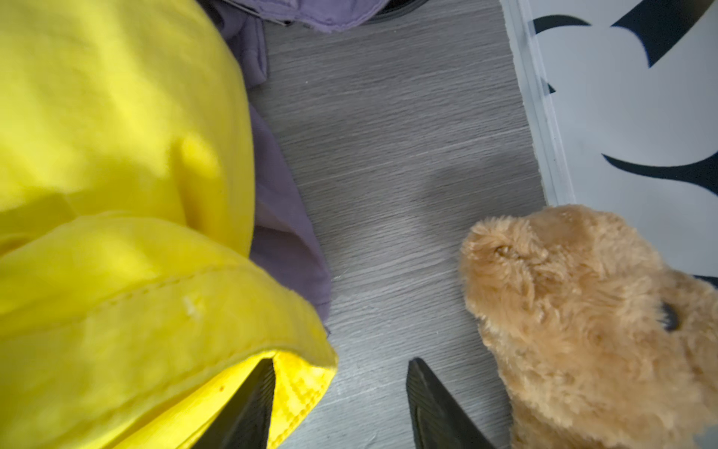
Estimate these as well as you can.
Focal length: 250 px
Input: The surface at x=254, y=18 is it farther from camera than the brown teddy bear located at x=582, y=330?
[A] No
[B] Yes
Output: B
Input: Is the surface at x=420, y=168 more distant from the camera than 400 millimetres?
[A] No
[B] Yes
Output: A
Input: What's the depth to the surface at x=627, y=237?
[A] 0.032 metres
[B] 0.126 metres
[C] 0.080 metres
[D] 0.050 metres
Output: B
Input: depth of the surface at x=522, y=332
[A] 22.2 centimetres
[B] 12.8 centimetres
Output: B
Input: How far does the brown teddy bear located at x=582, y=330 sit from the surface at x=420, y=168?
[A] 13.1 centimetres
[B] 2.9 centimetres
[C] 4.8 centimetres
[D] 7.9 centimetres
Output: A
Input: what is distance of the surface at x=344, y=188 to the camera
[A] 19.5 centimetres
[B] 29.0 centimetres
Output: A
